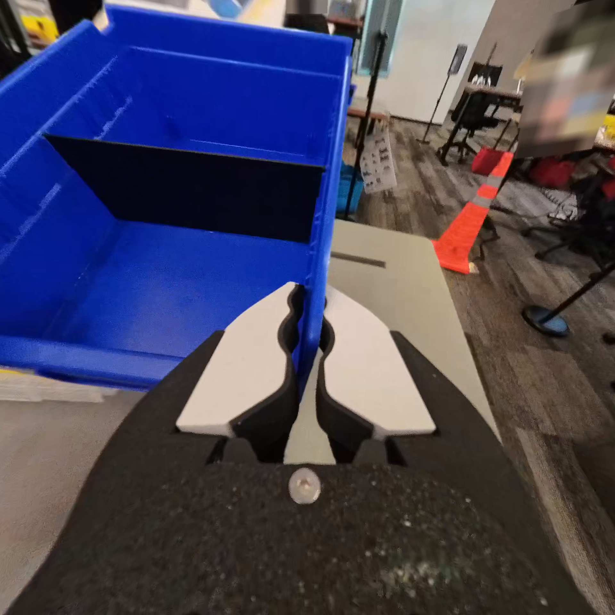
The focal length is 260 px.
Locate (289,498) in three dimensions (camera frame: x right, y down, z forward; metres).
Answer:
(-0.003, 0.035, 0.048)

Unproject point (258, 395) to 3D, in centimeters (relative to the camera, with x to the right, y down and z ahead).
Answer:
(-1.3, 2.4, 7.0)

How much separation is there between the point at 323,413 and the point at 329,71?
11.66 inches

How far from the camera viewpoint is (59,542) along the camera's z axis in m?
0.045

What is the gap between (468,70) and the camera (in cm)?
483.1

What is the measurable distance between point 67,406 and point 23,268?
20.0 centimetres

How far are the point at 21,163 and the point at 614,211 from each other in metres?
2.780

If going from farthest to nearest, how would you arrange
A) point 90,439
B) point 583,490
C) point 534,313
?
point 534,313
point 583,490
point 90,439

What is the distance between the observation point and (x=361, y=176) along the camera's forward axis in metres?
2.281

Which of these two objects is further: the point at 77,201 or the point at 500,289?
the point at 500,289

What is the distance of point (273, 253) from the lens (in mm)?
233

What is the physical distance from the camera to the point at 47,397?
0.947 ft

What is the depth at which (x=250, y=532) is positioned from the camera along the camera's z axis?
43 millimetres

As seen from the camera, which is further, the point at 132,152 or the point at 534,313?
the point at 534,313

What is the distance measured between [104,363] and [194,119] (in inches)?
10.94

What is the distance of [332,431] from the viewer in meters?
0.073

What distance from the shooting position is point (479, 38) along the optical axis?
14.911 feet

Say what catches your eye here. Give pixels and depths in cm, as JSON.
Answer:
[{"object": "grey table", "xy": [399, 299], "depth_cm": 50.2}, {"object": "orange cone", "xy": [472, 219], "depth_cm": 165.6}]
